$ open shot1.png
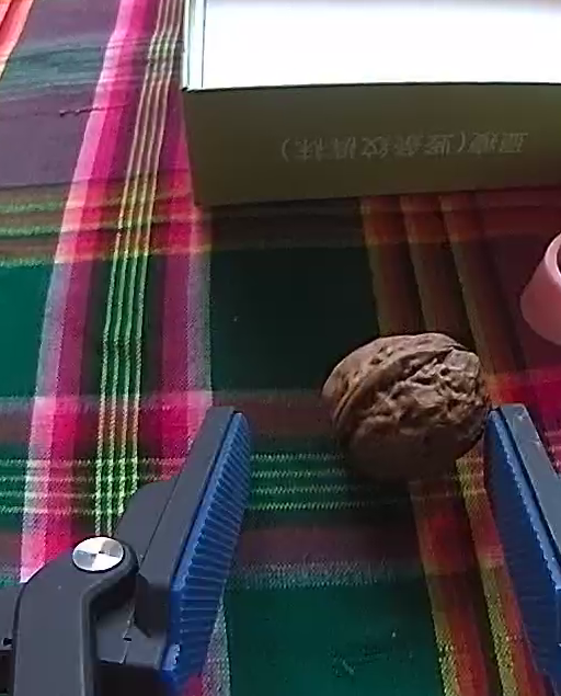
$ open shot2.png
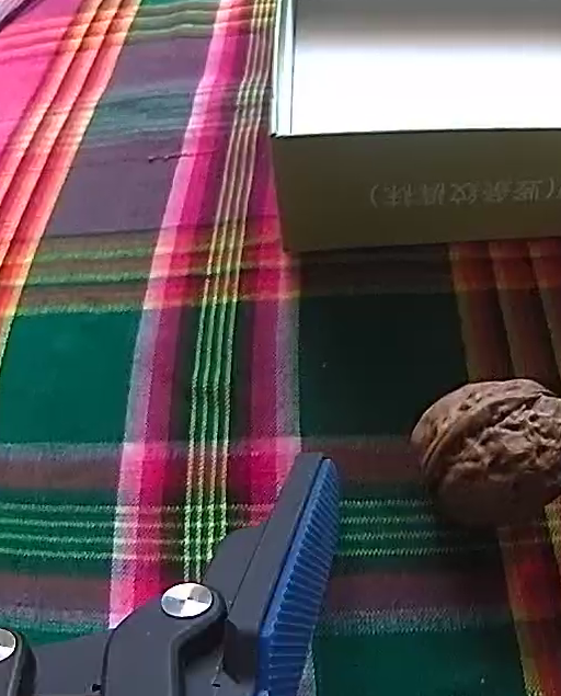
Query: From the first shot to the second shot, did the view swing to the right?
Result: no
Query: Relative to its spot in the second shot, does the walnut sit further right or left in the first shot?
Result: left
